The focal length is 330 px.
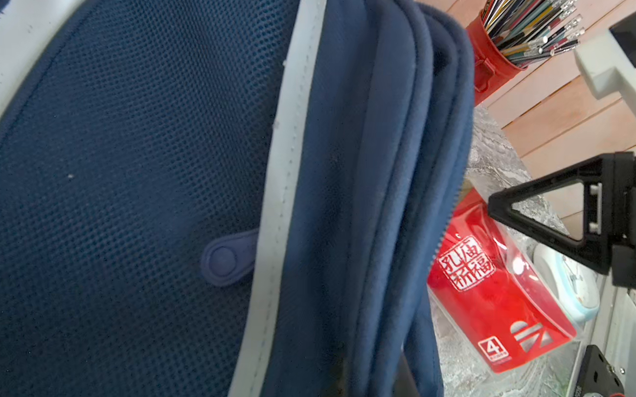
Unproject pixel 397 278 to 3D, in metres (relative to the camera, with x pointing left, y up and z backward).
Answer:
(-0.019, -0.017, -0.075)

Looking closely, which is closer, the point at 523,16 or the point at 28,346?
the point at 28,346

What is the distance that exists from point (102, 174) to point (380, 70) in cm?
10.3

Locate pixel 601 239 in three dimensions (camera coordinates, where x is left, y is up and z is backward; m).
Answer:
(-0.162, -0.022, -0.166)

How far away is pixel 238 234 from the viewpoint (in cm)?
11.8

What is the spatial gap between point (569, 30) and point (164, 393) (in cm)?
48.0

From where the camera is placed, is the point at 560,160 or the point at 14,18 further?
the point at 560,160

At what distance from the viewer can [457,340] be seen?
0.33 m

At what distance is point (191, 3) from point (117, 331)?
11.4cm

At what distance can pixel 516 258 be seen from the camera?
230 mm

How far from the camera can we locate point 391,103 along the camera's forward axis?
85 millimetres

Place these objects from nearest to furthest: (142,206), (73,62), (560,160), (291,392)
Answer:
(291,392)
(142,206)
(73,62)
(560,160)

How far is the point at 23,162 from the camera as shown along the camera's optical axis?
0.13 metres

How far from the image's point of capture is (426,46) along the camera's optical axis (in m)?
0.09

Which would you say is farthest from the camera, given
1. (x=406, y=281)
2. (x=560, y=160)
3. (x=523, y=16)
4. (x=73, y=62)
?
(x=560, y=160)

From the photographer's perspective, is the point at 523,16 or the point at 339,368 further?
the point at 523,16

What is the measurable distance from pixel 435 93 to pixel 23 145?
0.15 m

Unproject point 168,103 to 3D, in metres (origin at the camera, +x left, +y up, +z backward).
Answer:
(0.054, 0.034, -0.131)

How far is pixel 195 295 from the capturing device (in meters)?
0.12

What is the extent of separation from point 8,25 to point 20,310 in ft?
0.36

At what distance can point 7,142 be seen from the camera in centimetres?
13.6

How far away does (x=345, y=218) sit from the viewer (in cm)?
10.4
